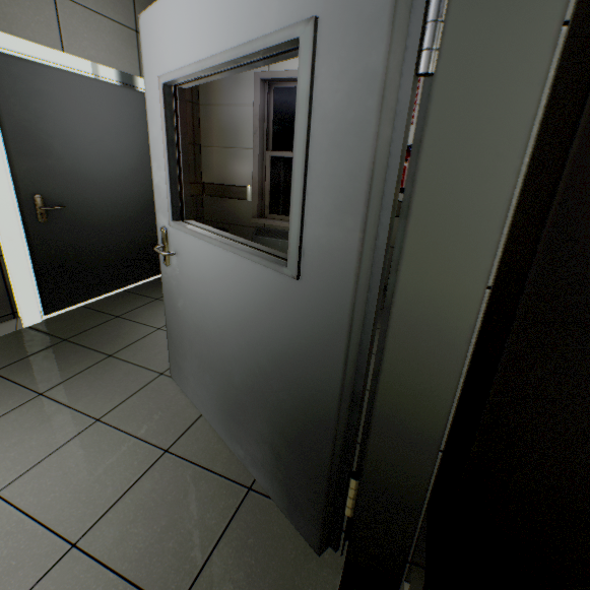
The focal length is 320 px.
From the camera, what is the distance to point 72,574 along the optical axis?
3.94 feet

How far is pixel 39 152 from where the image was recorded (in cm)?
262

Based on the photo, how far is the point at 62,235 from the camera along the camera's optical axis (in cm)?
293

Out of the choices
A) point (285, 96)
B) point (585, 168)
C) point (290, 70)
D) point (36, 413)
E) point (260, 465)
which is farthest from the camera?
point (285, 96)

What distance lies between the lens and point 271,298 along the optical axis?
45.8 inches

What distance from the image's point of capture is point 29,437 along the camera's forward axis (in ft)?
5.73

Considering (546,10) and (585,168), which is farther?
(585,168)

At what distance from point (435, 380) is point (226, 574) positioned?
109cm

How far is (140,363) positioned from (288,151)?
3.08 meters

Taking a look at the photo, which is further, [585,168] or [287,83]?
[287,83]

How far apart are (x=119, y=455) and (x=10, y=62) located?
113 inches

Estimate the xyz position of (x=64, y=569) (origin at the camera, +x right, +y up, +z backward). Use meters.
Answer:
(-0.85, -1.01, -1.21)

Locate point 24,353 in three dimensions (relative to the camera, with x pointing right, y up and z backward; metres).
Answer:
(-2.03, -0.44, -2.44)

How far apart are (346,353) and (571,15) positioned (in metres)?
0.85

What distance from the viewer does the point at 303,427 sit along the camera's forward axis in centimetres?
118

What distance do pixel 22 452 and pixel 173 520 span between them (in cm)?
91

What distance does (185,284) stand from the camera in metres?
1.73

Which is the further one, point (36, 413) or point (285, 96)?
point (285, 96)

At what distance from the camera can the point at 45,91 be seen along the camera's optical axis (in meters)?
2.58

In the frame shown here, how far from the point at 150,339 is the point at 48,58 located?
2.38 m

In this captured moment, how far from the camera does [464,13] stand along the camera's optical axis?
24.0 inches

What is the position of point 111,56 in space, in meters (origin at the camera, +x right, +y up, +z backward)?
(-1.74, 2.25, -3.02)

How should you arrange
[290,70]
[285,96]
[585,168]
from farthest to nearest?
[285,96] > [290,70] > [585,168]
